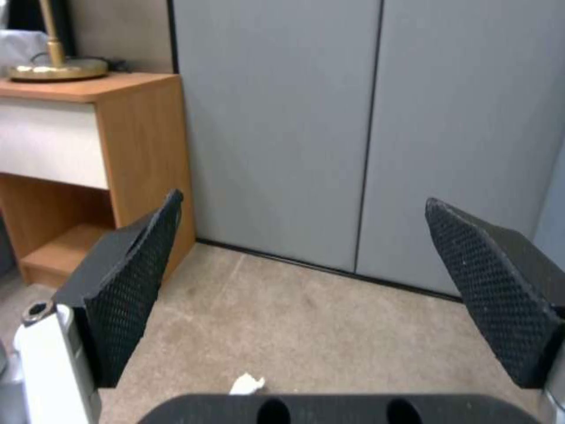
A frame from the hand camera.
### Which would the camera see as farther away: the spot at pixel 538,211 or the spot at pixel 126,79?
The spot at pixel 126,79 sits farther back.

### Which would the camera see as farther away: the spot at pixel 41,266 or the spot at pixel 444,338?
The spot at pixel 41,266 sits farther back.

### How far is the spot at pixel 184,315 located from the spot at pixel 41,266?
Somewhere around 43.0 centimeters.

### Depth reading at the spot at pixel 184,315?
75.2 centimeters from the camera.

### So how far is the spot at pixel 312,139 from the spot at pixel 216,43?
Close to 32.4 centimeters.

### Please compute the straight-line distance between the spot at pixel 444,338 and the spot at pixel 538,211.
roughly 30.3 centimeters

